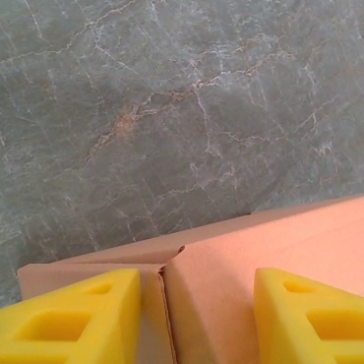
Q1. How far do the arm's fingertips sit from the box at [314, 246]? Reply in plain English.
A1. The distance from the fingertips to the box at [314, 246] is 4.5 cm.

